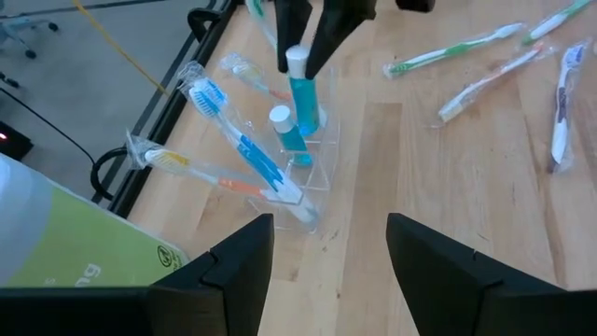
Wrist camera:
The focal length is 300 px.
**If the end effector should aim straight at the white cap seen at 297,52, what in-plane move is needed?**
left by 14 mm; up by 62 mm

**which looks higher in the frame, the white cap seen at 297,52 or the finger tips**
the white cap seen at 297,52

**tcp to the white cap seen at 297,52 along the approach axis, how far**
about 178 mm

